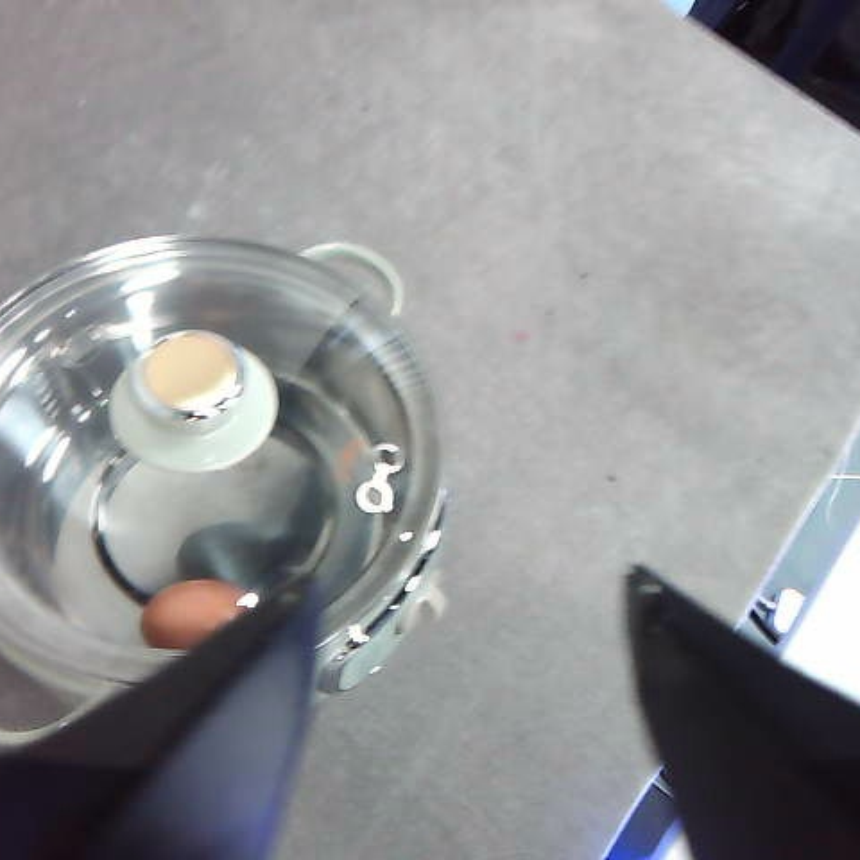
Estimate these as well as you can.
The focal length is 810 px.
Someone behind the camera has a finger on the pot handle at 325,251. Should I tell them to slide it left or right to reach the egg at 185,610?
Left
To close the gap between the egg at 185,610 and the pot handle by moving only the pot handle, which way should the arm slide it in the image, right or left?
Left
